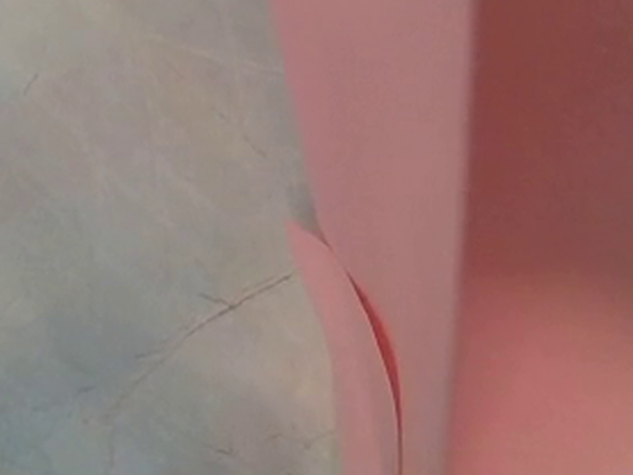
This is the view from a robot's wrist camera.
1. Report the depth value at the spot at x=604, y=71. [centimetres] Leave out the unit.
9.2
2. Depth reading at the spot at x=99, y=238 in centimetres? Leave out the unit.
17.4
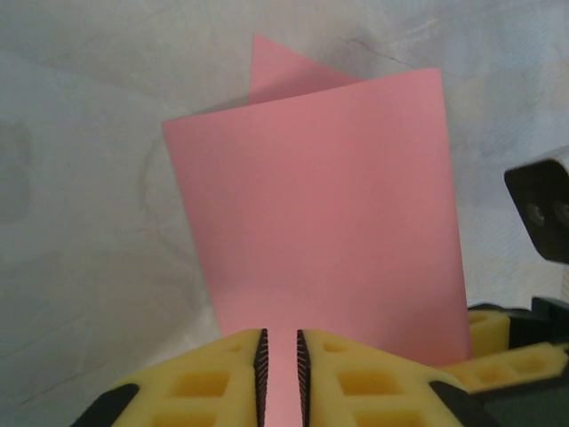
3. Report the depth value at the spot at x=493, y=133. [centimetres] Leave out the unit.
26.3
4. Depth reading at the spot at x=174, y=55 in centimetres? Leave out the unit.
9.0
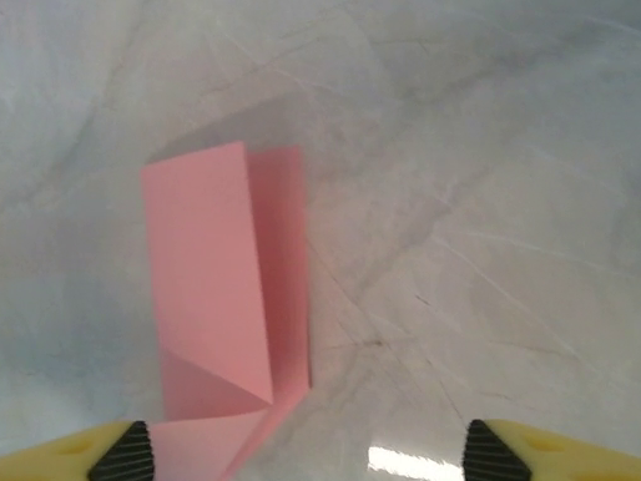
5. Report the depth value at the spot at x=369, y=172. [centimetres] Leave out the unit.
17.0
6. Depth reading at the spot at x=519, y=138 in centimetres? Leave out the unit.
14.3
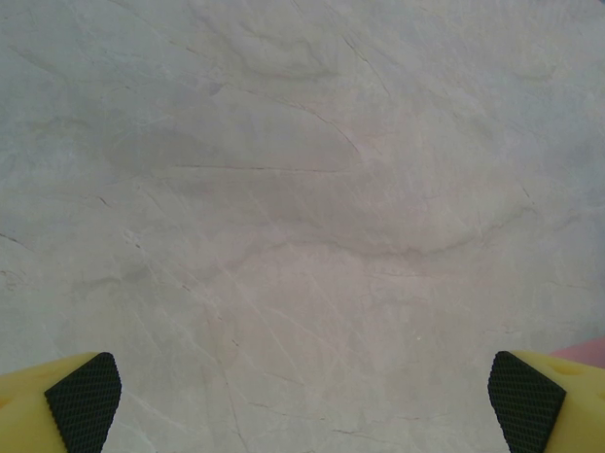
7. Report the depth value at the spot at x=278, y=168. [centimetres] Leave out the unit.
22.9
8. Depth reading at the spot at x=286, y=78 in centimetres? Leave out the unit.
24.0
